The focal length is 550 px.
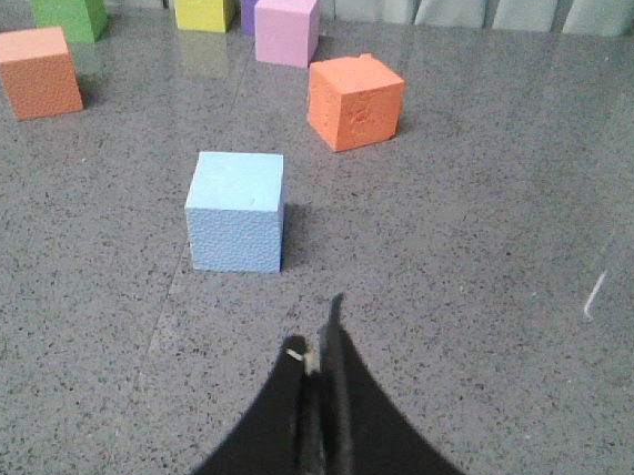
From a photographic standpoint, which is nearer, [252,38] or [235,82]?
[235,82]

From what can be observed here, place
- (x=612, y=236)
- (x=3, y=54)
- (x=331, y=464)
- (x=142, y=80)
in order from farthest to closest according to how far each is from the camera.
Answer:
1. (x=142, y=80)
2. (x=3, y=54)
3. (x=612, y=236)
4. (x=331, y=464)

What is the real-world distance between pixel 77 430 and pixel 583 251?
1.169ft

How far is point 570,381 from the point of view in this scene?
0.330 meters

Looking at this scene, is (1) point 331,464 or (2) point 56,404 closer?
(1) point 331,464

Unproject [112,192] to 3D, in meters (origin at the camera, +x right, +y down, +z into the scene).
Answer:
(-0.163, -0.036, 0.436)

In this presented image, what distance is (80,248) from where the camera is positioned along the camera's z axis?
15.35 inches

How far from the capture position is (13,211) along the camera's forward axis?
1.358ft

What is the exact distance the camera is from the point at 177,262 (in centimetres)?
38.5

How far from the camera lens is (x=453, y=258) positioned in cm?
39.9

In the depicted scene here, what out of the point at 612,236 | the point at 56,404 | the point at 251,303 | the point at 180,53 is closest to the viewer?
the point at 56,404

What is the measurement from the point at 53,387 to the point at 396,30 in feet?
1.861

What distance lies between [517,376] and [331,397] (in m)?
0.272

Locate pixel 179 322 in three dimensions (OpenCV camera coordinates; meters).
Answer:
(-0.087, 0.054, 0.347)

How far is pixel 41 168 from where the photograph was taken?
0.454 metres

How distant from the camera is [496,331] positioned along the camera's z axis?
13.94 inches

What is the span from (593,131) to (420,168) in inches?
7.41

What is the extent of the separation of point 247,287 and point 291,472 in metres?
0.305

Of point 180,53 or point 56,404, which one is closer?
point 56,404

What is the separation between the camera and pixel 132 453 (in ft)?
0.942

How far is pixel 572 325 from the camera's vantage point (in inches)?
14.16

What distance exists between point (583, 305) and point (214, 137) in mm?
329

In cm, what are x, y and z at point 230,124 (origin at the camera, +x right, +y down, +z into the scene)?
(-8.2, -10.7, 51.4)
